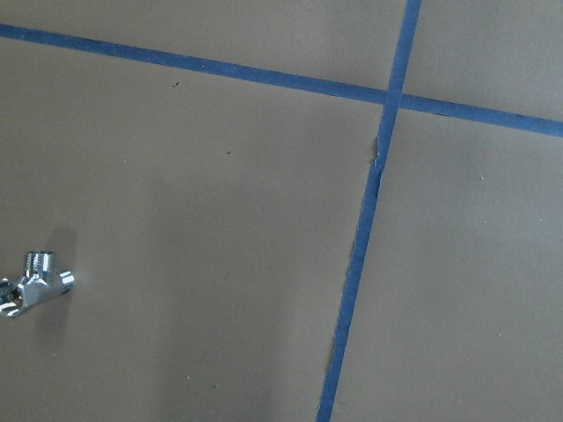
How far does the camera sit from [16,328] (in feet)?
1.06

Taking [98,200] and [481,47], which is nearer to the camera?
[481,47]

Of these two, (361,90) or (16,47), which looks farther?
(16,47)

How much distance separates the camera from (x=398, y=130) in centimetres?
28.9

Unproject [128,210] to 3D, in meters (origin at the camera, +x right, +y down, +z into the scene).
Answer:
(-0.118, 0.001, 0.311)

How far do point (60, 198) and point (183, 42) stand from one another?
15.3 centimetres

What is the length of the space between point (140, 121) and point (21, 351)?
8.13 inches

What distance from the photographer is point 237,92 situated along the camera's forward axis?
11.82 inches

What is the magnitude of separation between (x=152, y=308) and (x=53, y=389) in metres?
0.11

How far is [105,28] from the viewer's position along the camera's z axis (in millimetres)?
309

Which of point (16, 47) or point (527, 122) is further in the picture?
point (16, 47)

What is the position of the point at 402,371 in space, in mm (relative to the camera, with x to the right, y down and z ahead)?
(87, 117, 294)

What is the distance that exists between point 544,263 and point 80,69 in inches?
14.50

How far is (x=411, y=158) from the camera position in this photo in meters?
0.29

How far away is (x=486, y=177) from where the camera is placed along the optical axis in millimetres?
284

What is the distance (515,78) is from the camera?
280 mm

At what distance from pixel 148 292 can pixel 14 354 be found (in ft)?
0.41

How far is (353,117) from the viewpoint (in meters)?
0.29

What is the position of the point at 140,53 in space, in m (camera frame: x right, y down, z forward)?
(-0.107, -0.118, 0.306)

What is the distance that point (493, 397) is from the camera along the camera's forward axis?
28.8cm

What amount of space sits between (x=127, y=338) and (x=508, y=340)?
28.0 cm
